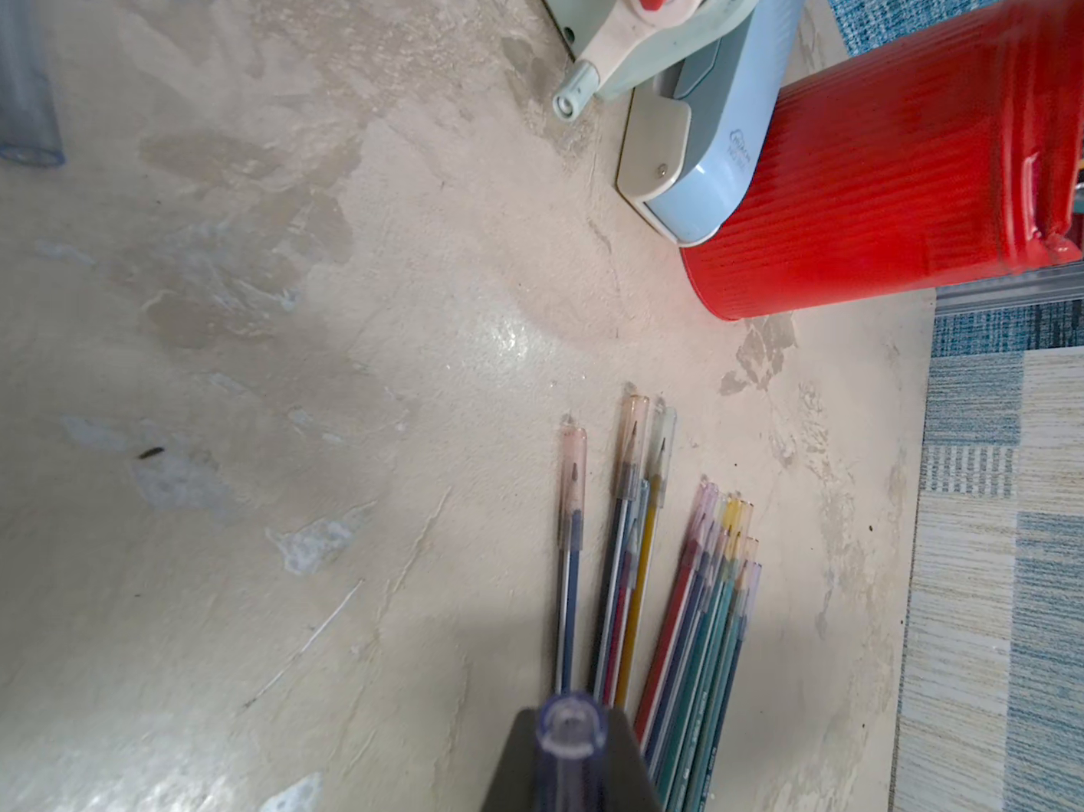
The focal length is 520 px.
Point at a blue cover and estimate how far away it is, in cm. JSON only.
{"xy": [728, 84], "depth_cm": 20.6}
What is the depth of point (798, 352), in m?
0.388
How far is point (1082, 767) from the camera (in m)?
0.563
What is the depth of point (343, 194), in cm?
15.0
